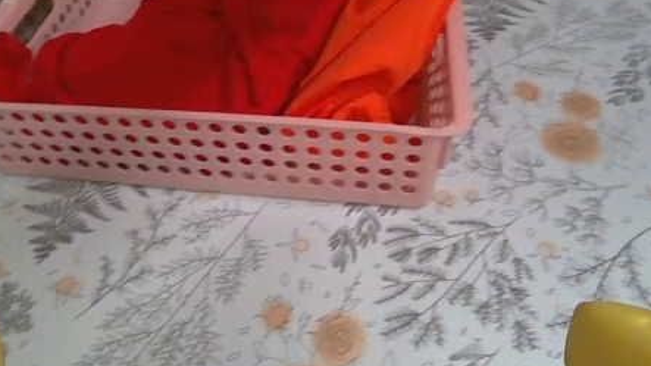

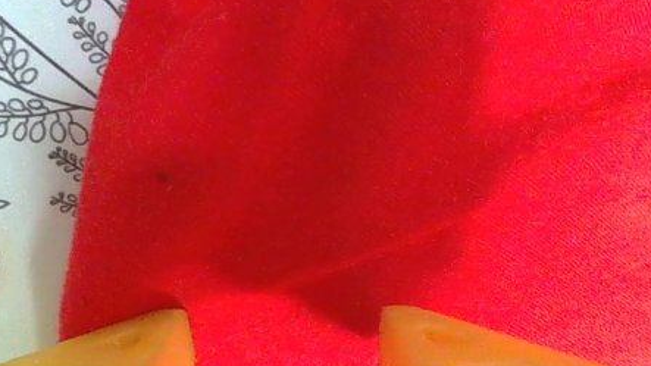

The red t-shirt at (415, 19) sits 54mm from the gripper's fingertips.
